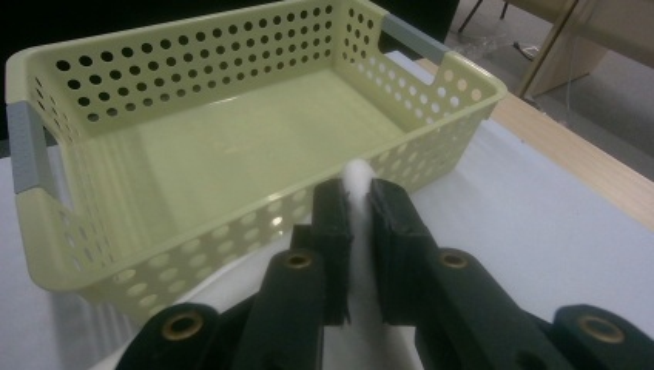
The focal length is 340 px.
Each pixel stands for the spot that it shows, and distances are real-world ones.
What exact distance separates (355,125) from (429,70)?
0.642ft

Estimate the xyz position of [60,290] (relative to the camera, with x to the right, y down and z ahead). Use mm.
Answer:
(-103, 41, 129)

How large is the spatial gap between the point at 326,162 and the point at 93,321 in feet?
0.648

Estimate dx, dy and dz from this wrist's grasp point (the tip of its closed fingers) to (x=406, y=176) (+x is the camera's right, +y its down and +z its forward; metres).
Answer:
(0.050, -0.013, 0.134)

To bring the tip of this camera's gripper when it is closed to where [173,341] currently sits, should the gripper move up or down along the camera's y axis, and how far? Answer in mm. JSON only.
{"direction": "down", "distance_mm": 18}

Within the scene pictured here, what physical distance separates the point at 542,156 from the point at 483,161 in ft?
0.206

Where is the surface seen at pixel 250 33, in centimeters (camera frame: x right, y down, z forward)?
(-7.1, -14.3, 31.4)

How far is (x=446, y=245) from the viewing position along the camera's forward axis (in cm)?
24.7

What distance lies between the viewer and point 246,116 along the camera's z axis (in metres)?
0.328

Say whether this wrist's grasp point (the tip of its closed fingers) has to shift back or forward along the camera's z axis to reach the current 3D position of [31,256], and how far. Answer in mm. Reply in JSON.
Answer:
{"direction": "forward", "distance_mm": 24}

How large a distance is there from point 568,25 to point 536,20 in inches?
40.32

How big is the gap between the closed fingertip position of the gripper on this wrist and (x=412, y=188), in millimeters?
173

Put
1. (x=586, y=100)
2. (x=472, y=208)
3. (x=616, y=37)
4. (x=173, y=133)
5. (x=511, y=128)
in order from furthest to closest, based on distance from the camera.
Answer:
1. (x=586, y=100)
2. (x=616, y=37)
3. (x=511, y=128)
4. (x=173, y=133)
5. (x=472, y=208)

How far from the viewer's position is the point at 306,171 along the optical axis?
287 mm

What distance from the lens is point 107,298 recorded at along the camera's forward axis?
0.498 ft

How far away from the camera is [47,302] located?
205 millimetres

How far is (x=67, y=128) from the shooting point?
9.83 inches

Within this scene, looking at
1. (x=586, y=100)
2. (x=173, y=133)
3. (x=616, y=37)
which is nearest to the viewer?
(x=173, y=133)

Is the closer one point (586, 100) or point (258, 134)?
point (258, 134)

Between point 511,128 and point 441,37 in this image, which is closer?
point 511,128

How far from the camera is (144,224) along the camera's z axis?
24.4 cm

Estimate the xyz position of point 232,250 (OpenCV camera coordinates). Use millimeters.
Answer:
(-52, 36, 183)

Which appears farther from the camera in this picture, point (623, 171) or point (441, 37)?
point (441, 37)

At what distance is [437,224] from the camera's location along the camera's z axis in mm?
260

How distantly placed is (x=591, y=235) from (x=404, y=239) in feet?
0.885

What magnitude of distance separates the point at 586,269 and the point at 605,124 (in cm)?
170.3

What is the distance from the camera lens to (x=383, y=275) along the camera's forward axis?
8.1 centimetres
